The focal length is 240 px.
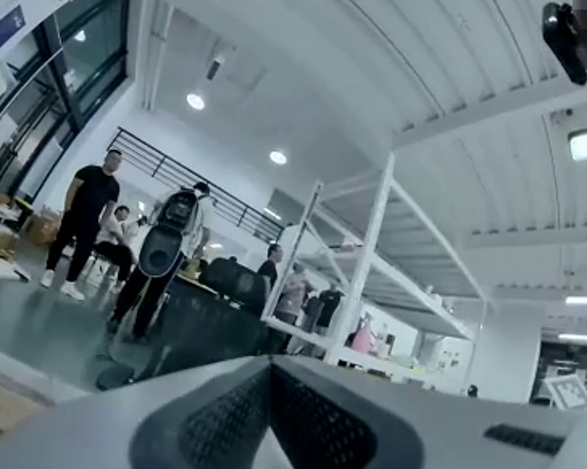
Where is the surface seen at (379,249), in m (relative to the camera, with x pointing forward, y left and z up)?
(1.982, -0.720, -0.119)

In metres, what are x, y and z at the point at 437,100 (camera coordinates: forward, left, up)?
(1.627, -1.136, 1.032)

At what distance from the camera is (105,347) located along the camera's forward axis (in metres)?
1.361

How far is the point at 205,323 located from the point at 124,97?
21.435ft

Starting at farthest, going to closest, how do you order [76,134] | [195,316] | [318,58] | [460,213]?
[76,134]
[460,213]
[318,58]
[195,316]

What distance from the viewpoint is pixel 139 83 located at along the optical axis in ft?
16.137

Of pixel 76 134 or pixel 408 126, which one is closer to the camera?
pixel 408 126

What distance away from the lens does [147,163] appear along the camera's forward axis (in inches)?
218.65

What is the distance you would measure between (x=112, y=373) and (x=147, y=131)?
6853 mm

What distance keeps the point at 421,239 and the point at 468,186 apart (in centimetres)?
131.7

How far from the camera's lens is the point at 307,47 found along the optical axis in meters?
1.542

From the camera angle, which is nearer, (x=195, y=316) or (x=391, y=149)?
(x=195, y=316)

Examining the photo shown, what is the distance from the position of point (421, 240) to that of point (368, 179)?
0.643 m

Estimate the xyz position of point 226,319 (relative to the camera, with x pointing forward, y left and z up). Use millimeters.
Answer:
(1066, 309, -403)

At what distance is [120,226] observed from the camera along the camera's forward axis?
3.019 m

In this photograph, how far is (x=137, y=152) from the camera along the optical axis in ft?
17.884

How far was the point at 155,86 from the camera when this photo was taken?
200.51 inches

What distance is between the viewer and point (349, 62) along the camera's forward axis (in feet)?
5.273

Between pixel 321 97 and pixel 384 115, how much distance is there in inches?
24.09

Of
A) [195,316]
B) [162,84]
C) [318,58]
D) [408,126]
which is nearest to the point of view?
[195,316]

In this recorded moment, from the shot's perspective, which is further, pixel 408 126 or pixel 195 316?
pixel 408 126

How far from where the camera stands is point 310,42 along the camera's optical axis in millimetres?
1530

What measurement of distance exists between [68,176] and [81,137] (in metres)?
0.921
